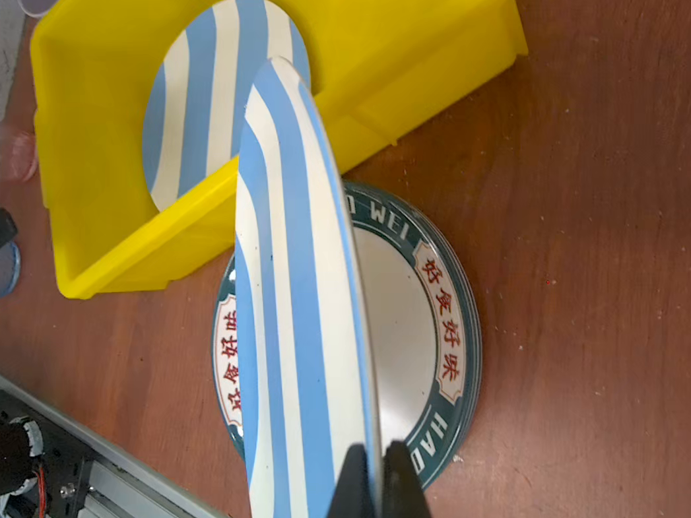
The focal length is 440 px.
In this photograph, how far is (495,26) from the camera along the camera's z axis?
0.723 feet

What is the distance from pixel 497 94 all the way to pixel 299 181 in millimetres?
205

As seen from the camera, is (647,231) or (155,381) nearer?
(647,231)

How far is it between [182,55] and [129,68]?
7.0 centimetres

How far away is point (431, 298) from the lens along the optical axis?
0.27m

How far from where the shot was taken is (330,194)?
0.11 metres

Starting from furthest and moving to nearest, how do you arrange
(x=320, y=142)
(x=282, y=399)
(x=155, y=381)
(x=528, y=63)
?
(x=155, y=381)
(x=528, y=63)
(x=282, y=399)
(x=320, y=142)

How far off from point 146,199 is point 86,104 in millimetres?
97

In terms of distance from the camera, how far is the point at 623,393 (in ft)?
0.79

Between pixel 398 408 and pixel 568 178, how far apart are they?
17.0 cm

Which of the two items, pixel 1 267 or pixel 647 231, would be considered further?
pixel 1 267

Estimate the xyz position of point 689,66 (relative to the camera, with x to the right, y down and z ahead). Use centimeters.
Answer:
(19.1, -10.0, 22.5)

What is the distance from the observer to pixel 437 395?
0.874 feet

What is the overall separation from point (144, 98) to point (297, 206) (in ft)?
1.35

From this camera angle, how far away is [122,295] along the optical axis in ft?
1.55

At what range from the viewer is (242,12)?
0.38 m

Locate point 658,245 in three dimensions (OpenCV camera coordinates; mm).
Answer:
(171, -7, 232)

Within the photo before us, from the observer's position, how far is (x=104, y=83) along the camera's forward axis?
1.436 feet

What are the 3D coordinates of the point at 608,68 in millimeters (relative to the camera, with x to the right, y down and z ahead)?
(158, -107, 246)

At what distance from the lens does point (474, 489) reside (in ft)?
0.92

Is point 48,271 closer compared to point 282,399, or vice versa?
point 282,399

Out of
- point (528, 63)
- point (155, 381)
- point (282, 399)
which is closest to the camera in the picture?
point (282, 399)

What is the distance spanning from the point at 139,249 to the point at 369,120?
0.560 ft
